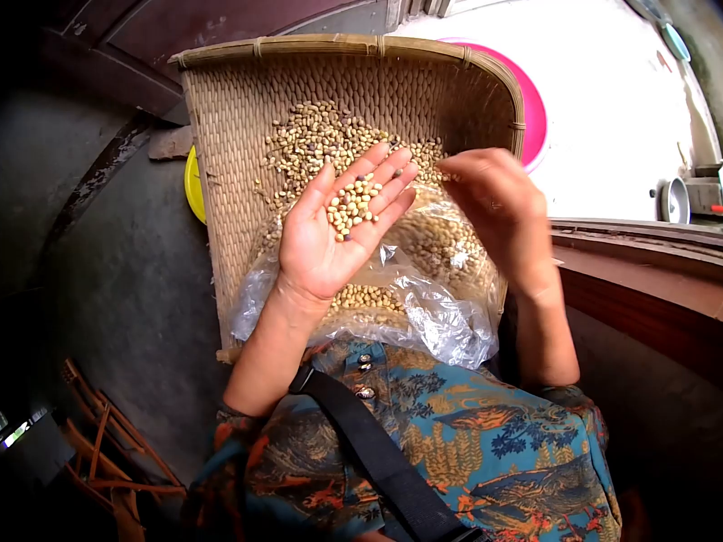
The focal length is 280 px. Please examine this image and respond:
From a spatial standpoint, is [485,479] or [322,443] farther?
[322,443]

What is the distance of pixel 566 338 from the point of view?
0.786 ft

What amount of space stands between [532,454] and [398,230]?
27.3cm

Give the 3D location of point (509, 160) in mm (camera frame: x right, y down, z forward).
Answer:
(117, -89, 187)

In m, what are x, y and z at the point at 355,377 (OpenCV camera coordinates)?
(-0.007, 0.100, 0.249)

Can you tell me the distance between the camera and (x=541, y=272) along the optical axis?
0.194 m

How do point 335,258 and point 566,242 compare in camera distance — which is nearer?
point 335,258

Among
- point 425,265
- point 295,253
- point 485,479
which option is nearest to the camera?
point 485,479

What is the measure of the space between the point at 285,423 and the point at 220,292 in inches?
9.64

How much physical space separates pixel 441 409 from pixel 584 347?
0.385 meters

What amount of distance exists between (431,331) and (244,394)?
21.5cm

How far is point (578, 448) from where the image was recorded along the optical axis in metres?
0.133

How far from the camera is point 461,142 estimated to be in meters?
0.327

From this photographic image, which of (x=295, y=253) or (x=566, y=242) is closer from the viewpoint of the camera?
(x=295, y=253)

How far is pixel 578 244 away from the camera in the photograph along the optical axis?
0.417 m

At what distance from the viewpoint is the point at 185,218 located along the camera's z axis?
834mm

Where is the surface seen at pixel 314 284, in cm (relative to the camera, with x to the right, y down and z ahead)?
(-4.3, 1.2, 24.9)

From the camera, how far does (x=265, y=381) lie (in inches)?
10.72

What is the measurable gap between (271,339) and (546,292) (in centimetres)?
26.4

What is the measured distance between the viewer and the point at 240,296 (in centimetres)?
31.8

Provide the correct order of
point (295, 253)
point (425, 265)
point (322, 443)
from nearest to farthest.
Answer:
point (322, 443) → point (295, 253) → point (425, 265)

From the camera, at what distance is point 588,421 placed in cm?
15.1

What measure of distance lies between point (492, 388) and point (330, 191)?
0.229 meters
